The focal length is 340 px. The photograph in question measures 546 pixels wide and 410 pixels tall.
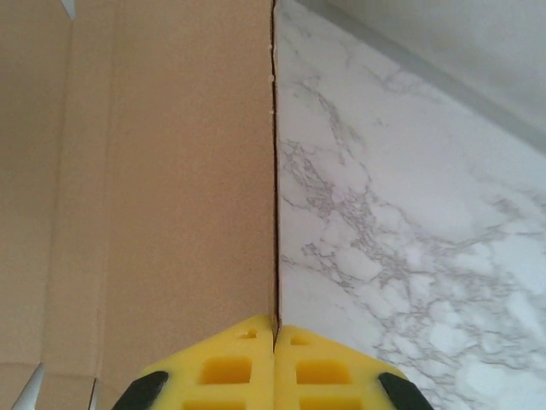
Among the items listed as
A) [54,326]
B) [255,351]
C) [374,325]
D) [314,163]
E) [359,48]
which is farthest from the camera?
[359,48]

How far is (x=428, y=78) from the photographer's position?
1.057 feet

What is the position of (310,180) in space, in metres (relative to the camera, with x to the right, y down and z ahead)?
(0.032, -0.024, 0.292)

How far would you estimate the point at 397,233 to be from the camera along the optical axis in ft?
0.944

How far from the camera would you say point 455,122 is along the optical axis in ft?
1.028

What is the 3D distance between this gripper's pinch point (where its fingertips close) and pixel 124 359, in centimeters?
17.1

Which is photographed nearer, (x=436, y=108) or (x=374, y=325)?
(x=374, y=325)

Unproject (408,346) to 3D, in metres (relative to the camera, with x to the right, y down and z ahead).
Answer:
(0.110, 0.112, 0.270)

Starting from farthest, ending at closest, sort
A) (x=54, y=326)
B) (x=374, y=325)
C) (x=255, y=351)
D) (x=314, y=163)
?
1. (x=314, y=163)
2. (x=374, y=325)
3. (x=54, y=326)
4. (x=255, y=351)

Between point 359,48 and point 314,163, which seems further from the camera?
point 359,48

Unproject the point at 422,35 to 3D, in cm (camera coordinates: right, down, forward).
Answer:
(14.4, -16.6, 32.0)

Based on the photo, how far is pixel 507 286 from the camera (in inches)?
11.23

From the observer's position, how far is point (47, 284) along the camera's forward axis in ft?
0.785

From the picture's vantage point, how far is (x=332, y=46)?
32.0 cm

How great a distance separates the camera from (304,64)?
1.031 feet

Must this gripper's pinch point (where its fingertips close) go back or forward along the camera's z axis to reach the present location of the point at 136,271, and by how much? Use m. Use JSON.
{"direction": "forward", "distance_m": 0.134}

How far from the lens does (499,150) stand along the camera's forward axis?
311 millimetres

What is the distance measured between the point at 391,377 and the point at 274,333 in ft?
0.095

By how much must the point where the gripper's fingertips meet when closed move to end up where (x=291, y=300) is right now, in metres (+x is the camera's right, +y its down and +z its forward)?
(0.014, 0.038, 0.178)

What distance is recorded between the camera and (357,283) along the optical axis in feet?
0.909

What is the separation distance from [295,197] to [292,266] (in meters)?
0.058

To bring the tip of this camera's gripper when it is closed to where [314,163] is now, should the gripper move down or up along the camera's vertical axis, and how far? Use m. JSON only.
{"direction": "up", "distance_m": 0.075}

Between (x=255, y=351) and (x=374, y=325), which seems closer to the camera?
(x=255, y=351)

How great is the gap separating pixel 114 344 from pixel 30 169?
0.478ft

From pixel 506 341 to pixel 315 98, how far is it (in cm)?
26.3

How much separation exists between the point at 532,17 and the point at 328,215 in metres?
0.216

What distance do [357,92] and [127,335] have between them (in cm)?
27.5
